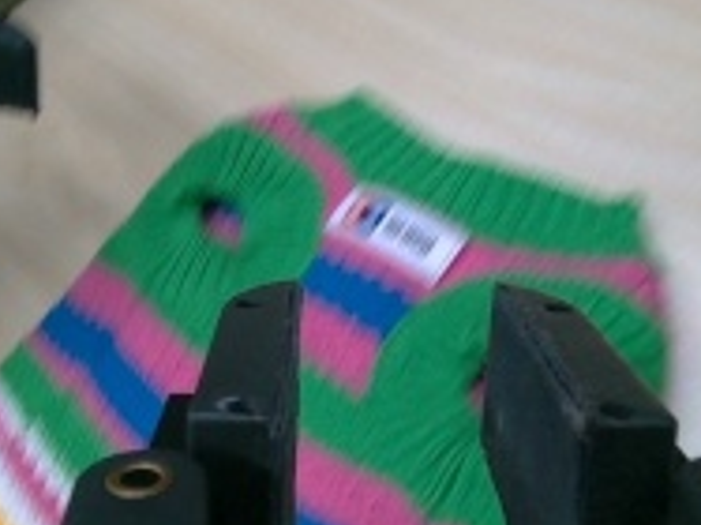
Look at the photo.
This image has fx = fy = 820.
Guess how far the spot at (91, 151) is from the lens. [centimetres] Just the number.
29.0
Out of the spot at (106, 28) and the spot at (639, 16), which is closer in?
spot at (639, 16)
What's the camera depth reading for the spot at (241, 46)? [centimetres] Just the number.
29.4
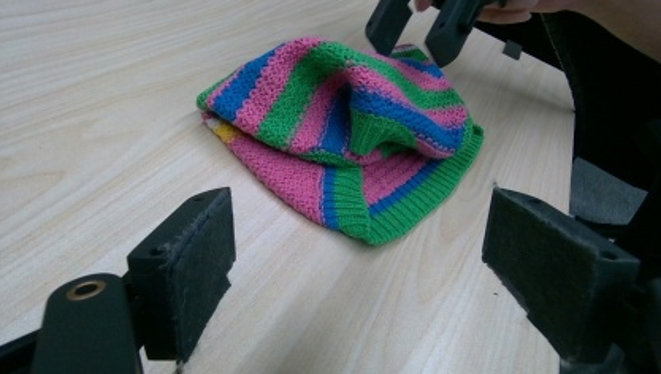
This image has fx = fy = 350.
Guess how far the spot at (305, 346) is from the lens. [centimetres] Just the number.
13.6
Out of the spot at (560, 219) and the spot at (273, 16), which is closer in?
spot at (560, 219)
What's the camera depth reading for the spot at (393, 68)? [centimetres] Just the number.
19.7
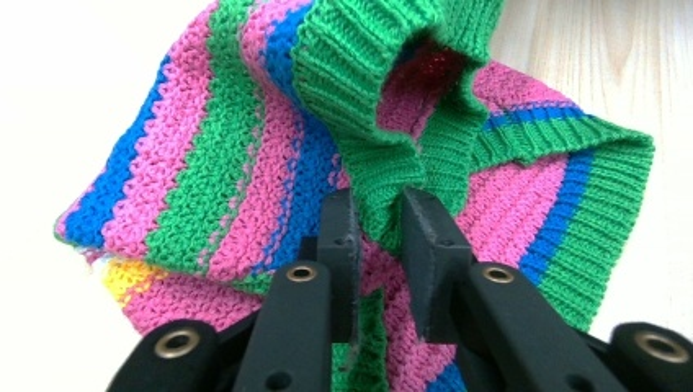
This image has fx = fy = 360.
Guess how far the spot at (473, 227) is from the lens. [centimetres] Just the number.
10.5
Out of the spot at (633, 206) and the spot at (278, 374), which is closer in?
spot at (278, 374)
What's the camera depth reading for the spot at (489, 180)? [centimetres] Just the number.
11.9
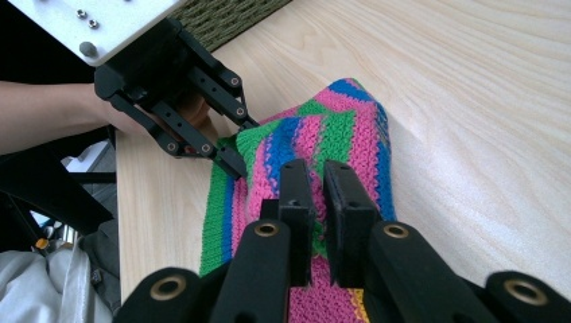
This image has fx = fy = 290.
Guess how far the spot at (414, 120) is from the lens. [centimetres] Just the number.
20.3
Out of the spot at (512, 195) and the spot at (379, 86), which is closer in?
spot at (512, 195)
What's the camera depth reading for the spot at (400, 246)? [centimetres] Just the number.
6.3
